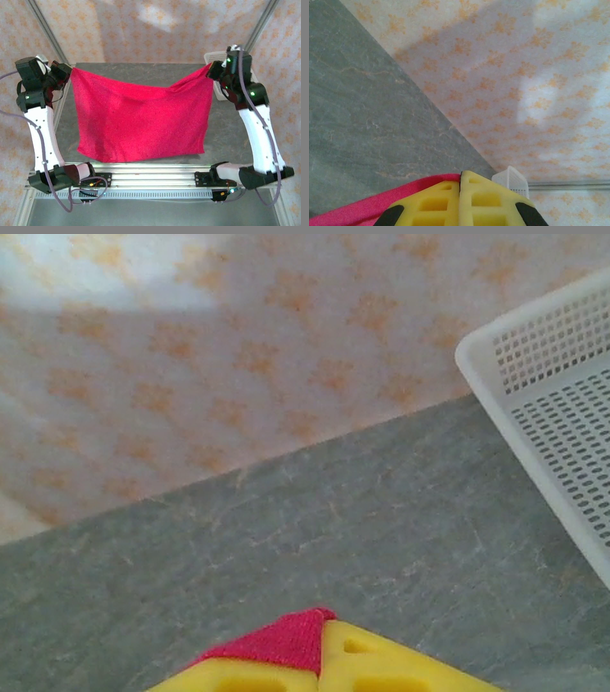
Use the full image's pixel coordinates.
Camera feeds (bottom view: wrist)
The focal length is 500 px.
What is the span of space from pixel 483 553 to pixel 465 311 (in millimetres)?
269

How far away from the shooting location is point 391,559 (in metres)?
0.552

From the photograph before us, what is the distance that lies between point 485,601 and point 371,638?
0.452 meters

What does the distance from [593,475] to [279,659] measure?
530 mm

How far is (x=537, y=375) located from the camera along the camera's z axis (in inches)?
23.00

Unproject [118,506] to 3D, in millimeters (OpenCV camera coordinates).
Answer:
(-285, 66, 779)

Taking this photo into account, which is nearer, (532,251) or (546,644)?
(546,644)

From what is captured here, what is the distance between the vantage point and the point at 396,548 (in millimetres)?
558

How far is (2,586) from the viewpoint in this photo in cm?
77.5

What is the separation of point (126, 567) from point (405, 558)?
0.388 metres

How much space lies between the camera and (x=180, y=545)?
684 millimetres

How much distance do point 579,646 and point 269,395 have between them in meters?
0.427

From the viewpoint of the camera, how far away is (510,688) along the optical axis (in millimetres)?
438

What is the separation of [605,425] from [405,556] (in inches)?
10.33

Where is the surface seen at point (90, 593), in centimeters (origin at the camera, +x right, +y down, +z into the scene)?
(-29.3, 17.9, 69.6)

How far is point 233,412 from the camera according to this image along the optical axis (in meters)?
0.650

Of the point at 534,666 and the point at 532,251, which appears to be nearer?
the point at 534,666

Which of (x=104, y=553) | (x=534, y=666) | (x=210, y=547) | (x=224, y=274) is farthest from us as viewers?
(x=104, y=553)

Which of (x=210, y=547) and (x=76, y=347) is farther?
(x=210, y=547)

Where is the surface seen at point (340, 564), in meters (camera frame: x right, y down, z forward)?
(0.042, 0.115, 0.574)

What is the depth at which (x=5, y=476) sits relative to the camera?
709 millimetres

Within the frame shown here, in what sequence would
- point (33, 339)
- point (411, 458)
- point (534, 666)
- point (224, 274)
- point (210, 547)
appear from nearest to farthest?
1. point (534, 666)
2. point (224, 274)
3. point (33, 339)
4. point (411, 458)
5. point (210, 547)

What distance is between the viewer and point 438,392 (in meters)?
0.648
